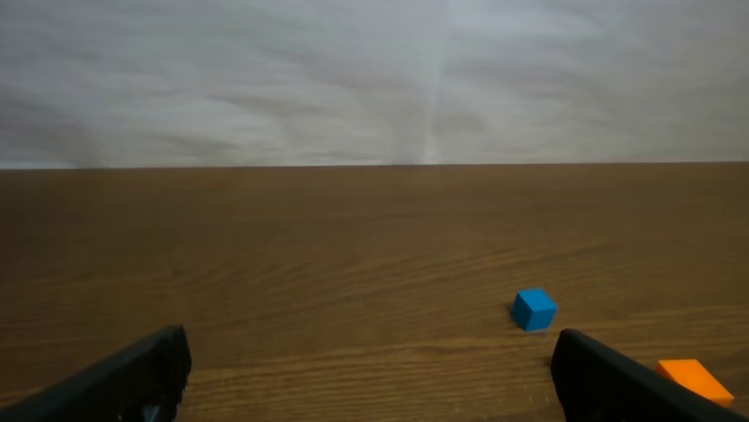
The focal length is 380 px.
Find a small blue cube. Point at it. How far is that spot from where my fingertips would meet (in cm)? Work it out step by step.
Where the fingertips would meet: at (368, 352), depth ≈ 9.7 cm
Small blue cube: at (534, 308), depth ≈ 34.3 cm
Forward = object depth - fingertip depth = 34.3 - 9.7 = 24.6 cm
Right of the fingertips ≈ 15.1 cm
Down from the fingertips ≈ 5.2 cm
Distance = √(forward² + right² + down²) = √(24.6² + 15.1² + 5.2²) = 29.3 cm
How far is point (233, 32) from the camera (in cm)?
50.7
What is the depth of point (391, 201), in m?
0.549
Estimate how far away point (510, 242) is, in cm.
48.3
